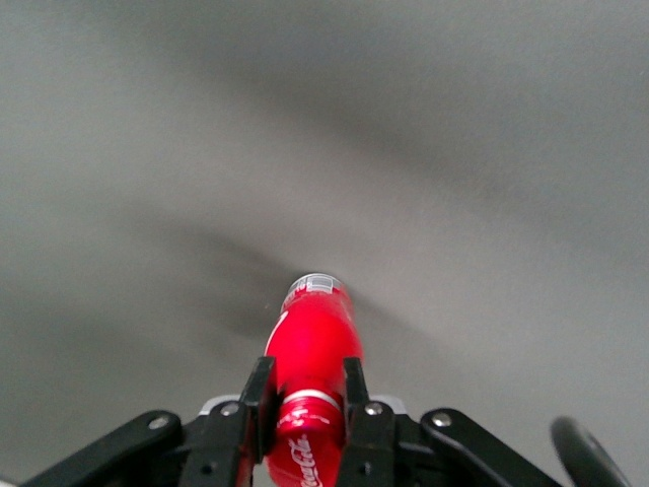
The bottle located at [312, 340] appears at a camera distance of 179 millimetres.
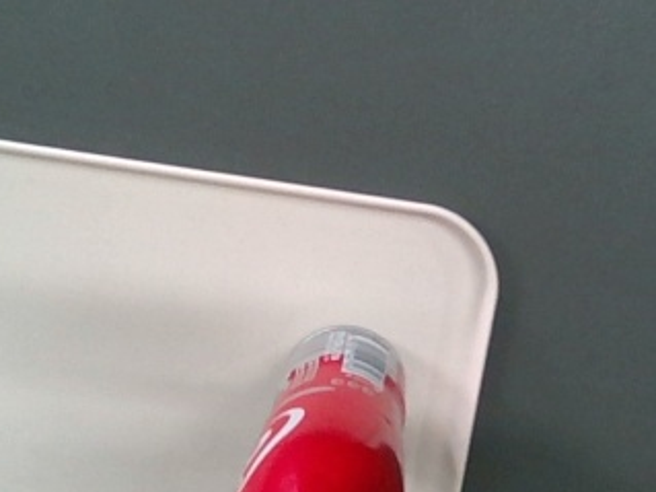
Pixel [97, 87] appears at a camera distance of 311 millimetres.
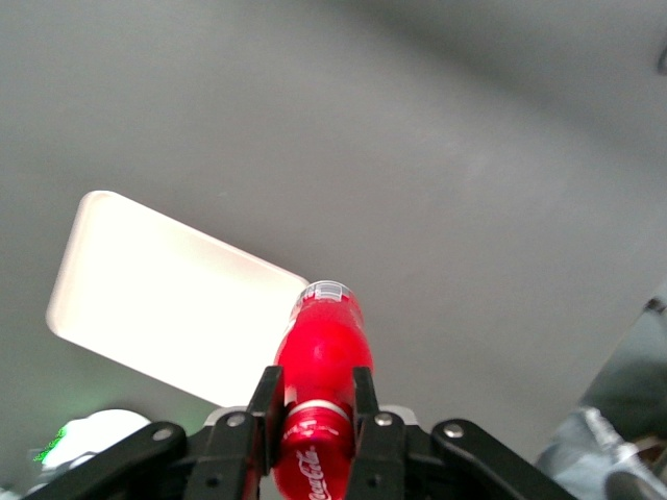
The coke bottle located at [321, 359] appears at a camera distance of 170 millimetres.
